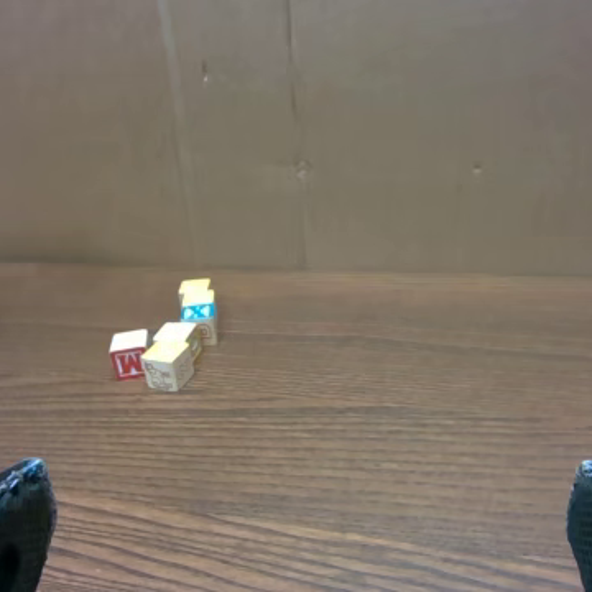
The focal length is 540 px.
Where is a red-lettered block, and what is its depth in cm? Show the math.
Location: (129, 352)
Edge pixels: (129, 331), (129, 379)
Size in pixels = 379 − 331 = 48 px
True size ≈ 4.1 cm
Distance = focal length × true size ÷ size in pixels = 540 × 4.1 ÷ 48 = 46.1 cm
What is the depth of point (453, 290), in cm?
57.8
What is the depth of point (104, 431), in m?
0.40
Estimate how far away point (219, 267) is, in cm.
68.7
